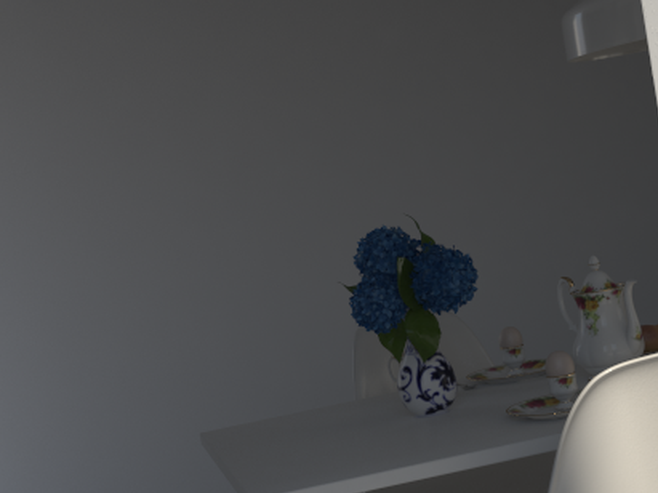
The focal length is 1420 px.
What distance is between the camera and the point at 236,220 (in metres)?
5.53

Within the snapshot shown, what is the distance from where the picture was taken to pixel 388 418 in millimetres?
2679

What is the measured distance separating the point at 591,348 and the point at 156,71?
3.17 meters

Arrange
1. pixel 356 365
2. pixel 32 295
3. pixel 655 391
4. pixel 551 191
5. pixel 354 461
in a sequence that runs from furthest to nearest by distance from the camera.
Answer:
pixel 551 191 > pixel 32 295 > pixel 356 365 > pixel 354 461 > pixel 655 391

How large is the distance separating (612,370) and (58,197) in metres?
3.77

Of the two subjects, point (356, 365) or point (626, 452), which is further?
point (356, 365)

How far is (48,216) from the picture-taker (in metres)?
5.40

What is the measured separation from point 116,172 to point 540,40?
1.74m

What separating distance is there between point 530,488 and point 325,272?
2.63 meters

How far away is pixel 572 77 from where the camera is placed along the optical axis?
19.0 feet

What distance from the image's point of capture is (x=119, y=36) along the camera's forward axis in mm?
5450

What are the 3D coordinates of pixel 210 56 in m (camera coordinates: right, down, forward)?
(-0.46, -0.72, 5.52)

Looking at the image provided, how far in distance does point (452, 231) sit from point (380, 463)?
11.4 ft

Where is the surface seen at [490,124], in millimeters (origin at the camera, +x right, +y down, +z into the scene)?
(627, -473, 5719)

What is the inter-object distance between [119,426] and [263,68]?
149cm

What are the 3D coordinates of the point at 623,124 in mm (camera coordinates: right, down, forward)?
(1158, -475, 5820)

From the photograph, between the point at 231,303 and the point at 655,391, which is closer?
the point at 655,391

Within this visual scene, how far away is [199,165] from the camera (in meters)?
5.50

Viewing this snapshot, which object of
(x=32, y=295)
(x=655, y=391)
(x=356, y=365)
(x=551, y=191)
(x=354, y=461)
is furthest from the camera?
(x=551, y=191)

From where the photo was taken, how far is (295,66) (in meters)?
5.58

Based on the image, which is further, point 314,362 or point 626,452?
point 314,362

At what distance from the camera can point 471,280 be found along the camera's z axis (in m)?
2.56

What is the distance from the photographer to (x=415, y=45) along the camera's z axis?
5.67 m
